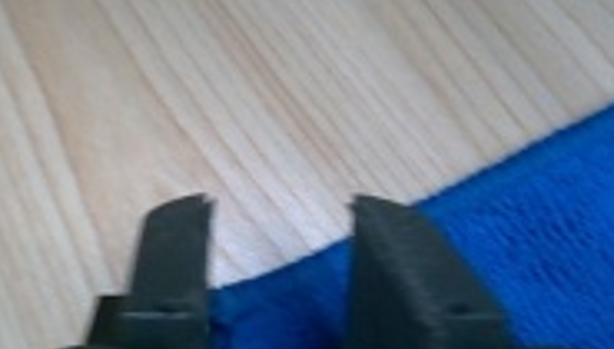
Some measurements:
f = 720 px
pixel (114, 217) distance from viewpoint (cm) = 12.1
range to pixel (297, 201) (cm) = 12.8
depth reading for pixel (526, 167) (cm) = 13.8
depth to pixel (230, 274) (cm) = 11.8
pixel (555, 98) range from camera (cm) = 14.7
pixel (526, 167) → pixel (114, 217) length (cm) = 7.5
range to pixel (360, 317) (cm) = 9.3
